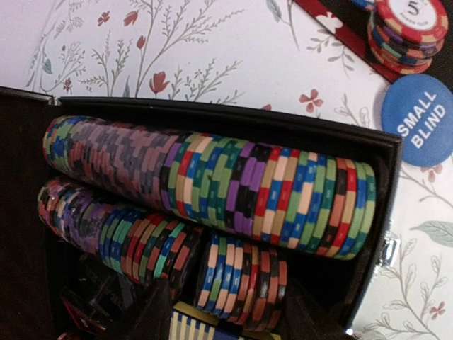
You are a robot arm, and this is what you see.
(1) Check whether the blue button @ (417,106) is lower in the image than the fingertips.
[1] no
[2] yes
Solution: [1]
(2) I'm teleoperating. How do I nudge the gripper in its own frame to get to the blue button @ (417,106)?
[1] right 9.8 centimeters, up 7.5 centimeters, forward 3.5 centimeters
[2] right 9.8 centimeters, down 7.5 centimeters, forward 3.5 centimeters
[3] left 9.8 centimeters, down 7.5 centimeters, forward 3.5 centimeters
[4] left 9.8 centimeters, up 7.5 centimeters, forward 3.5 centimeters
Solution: [1]
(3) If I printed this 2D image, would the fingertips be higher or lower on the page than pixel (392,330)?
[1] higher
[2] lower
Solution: [1]
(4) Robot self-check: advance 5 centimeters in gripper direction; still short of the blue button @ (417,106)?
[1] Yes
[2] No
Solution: [2]
